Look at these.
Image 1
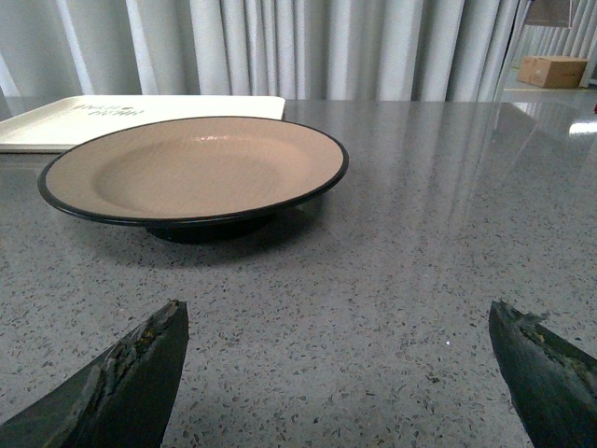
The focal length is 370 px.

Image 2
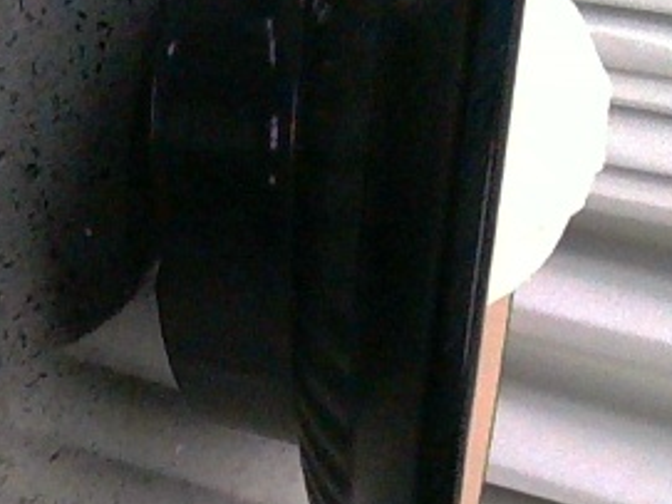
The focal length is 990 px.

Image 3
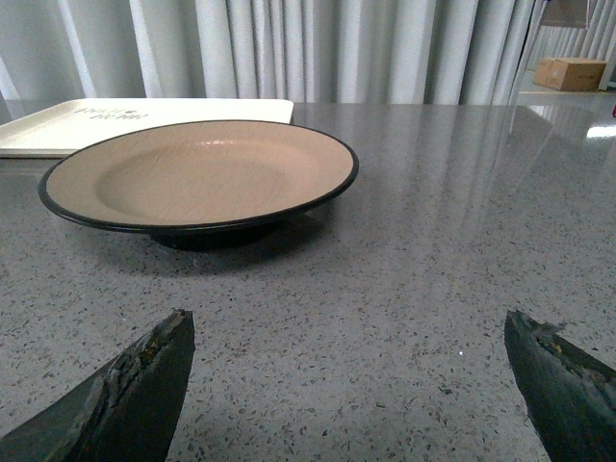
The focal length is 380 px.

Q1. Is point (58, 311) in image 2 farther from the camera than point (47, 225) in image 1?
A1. No

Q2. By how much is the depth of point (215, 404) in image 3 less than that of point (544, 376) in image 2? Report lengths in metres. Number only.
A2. 0.497

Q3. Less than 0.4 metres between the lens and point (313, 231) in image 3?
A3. Yes

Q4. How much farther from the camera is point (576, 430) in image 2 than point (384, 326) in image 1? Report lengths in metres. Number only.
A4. 0.438

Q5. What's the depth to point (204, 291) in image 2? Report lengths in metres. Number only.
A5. 0.148

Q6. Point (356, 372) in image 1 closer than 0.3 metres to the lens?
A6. Yes

